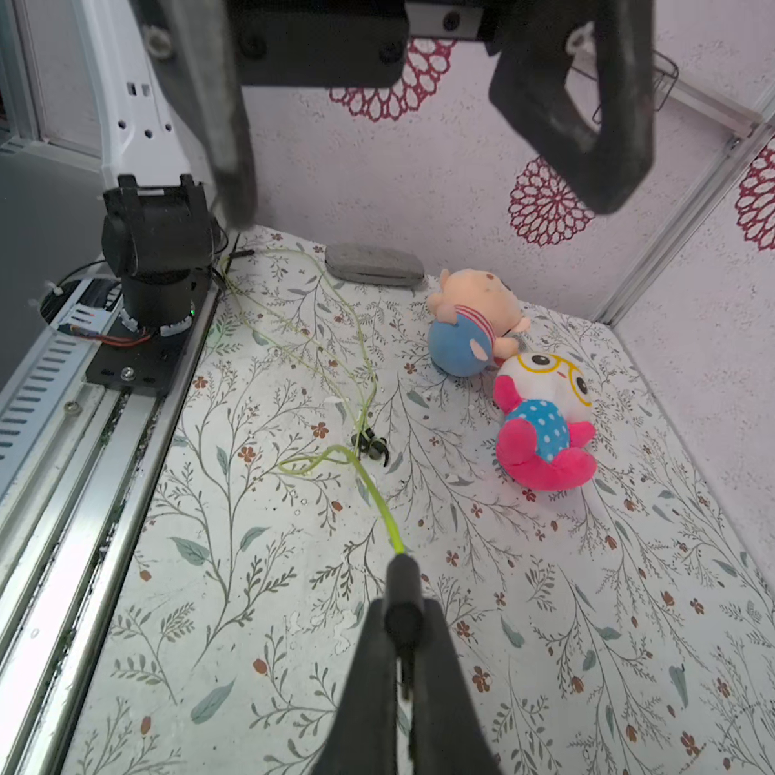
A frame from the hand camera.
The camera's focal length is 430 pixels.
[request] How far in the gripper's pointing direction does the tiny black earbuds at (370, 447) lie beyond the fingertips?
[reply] About 318 mm along the axis.
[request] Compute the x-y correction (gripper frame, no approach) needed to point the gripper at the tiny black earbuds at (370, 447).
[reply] You'd move 41 mm to the left and 175 mm down.
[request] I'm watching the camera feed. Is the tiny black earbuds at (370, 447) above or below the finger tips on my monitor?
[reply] The tiny black earbuds at (370, 447) appears above the finger tips in the photo.
